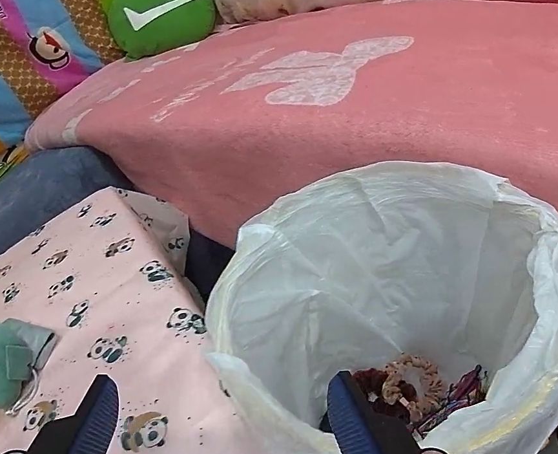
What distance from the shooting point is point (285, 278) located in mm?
328

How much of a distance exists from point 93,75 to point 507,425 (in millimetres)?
1344

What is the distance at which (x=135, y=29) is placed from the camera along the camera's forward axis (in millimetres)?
1145

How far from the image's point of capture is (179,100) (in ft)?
1.991

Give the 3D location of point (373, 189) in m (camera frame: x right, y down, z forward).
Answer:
(0.082, -0.033, 0.341)

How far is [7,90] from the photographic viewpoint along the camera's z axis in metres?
0.917

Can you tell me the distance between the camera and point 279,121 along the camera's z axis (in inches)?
17.20

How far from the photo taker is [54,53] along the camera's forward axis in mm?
1012

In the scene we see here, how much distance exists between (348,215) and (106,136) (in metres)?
0.556

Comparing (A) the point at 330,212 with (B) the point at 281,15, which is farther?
(B) the point at 281,15

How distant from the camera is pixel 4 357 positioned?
25.2 cm

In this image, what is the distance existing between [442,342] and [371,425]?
35.3cm

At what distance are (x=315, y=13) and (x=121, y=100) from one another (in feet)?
1.758

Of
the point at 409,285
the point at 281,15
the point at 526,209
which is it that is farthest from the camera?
the point at 281,15

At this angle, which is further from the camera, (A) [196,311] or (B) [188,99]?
(B) [188,99]

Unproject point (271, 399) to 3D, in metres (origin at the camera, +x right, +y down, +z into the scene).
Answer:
(-0.002, 0.091, 0.199)

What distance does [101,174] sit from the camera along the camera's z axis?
826mm

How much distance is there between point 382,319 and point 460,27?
0.493 metres

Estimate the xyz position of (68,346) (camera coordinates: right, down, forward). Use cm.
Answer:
(-17.8, 9.9, 29.4)

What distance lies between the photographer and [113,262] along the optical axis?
377 millimetres

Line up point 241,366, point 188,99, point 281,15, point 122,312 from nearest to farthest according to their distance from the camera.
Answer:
1. point 241,366
2. point 122,312
3. point 188,99
4. point 281,15

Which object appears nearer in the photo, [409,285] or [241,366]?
[241,366]
